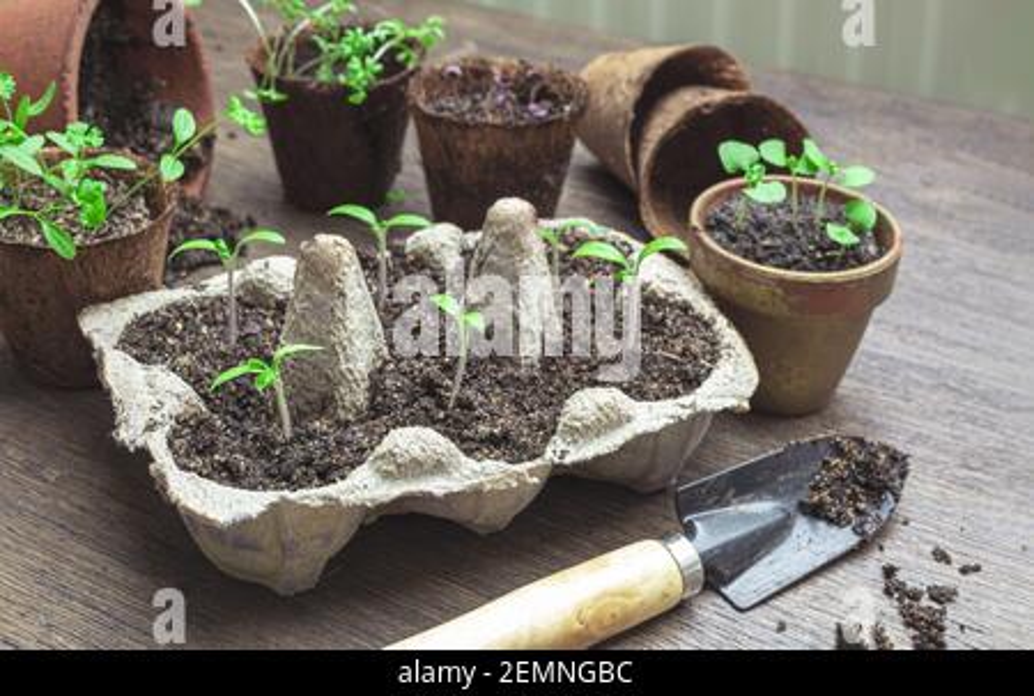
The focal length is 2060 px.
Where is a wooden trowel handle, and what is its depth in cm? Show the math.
Position in the image: (577, 602)
Endpoints: (389, 648), (699, 566)
Size in the image = sqrt((699 - 389)**2 + (648 - 566)**2) = 321 px
True size ~ 10.1 cm
Distance from the camera = focal length * true size / size in the image = 2060 * 10.1 / 321 = 64.8 cm
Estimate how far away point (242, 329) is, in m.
0.734
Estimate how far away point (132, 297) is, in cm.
74.0
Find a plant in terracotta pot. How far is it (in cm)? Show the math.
Position in the image: (796, 265)
Endpoints: (777, 141), (816, 410)
Size in the image = sqrt((816 - 777)**2 + (410 - 141)**2) = 272 px
True size ~ 9.9 cm
Distance from the camera = focal length * true size / size in the image = 2060 * 9.9 / 272 = 75.0 cm
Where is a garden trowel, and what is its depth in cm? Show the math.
Position in the image: (676, 568)
Endpoints: (391, 646), (888, 495)
Size in the image = sqrt((888 - 391)**2 + (646 - 495)**2) = 519 px
True size ~ 17.1 cm
Distance from the camera = focal length * true size / size in the image = 2060 * 17.1 / 519 = 67.9 cm
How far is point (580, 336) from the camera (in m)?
0.735
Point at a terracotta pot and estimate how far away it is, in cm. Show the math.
Position in the image: (793, 308)
Endpoints: (706, 191), (844, 373)
Size in the image = sqrt((844 - 706)**2 + (373 - 191)**2) = 228 px
True size ~ 8.2 cm
Distance from the camera = focal length * true size / size in the image = 2060 * 8.2 / 228 = 74.1 cm
